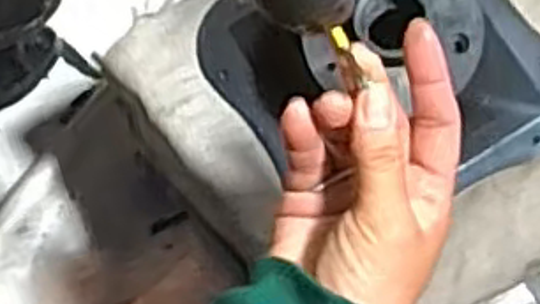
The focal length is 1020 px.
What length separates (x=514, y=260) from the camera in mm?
580

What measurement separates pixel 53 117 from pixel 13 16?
13.6 cm

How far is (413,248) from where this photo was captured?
403 millimetres

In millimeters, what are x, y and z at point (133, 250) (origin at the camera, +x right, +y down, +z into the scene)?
(-113, 82, 859)

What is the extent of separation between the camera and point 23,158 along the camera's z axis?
2.898 feet

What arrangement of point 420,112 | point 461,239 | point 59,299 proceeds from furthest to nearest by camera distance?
point 59,299 > point 461,239 > point 420,112

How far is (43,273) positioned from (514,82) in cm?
43.7

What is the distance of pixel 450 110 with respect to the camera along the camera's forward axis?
432mm

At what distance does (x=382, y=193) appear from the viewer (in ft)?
1.327

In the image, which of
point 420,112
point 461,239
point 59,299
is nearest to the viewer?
point 420,112

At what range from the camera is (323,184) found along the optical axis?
0.441 metres

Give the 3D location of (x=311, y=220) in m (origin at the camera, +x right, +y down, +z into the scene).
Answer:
(0.018, 0.029, 0.440)

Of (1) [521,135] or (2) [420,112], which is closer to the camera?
(2) [420,112]

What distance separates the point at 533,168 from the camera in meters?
0.595

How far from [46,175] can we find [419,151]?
1.586 feet

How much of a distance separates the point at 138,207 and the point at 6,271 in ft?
0.384

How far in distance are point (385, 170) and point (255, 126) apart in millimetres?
219

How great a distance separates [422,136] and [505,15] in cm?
20.6

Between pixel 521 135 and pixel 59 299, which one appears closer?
pixel 521 135

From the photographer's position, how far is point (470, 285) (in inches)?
22.80

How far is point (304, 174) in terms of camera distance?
0.435 metres

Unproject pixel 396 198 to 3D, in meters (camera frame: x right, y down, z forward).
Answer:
(0.050, 0.019, 0.403)
